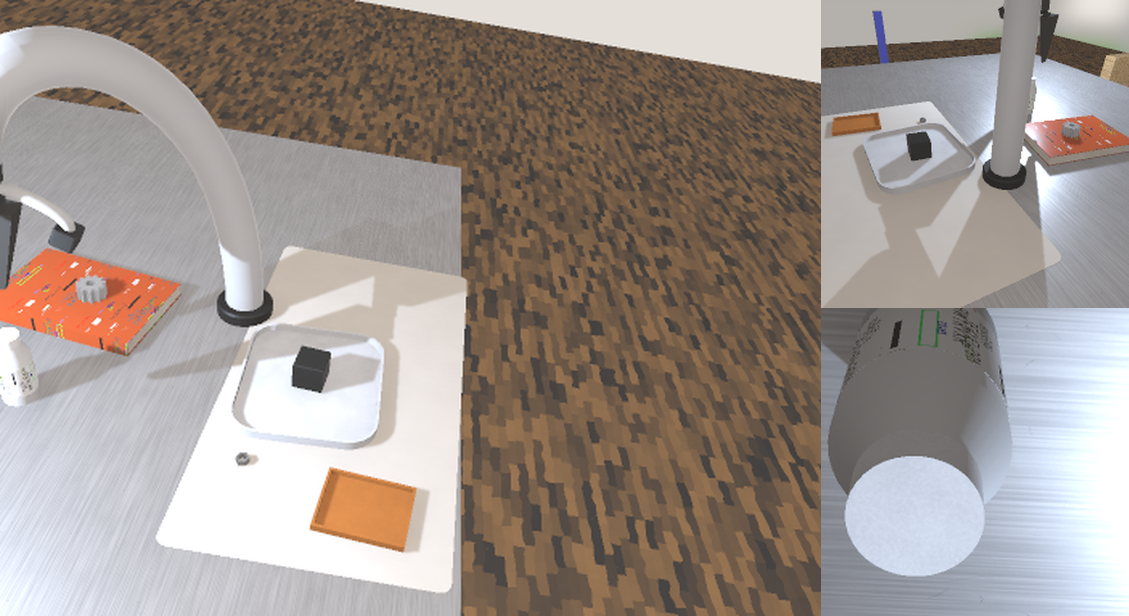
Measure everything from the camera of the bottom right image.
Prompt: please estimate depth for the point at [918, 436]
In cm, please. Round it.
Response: around 19 centimeters

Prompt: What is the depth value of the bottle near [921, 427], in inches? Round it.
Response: around 7 inches

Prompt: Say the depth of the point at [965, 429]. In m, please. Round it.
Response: around 0.20 meters

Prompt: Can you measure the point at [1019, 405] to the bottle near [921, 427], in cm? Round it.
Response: around 10 centimeters

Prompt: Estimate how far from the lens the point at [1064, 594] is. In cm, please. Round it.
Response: around 33 centimeters

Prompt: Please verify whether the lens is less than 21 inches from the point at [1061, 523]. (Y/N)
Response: Y

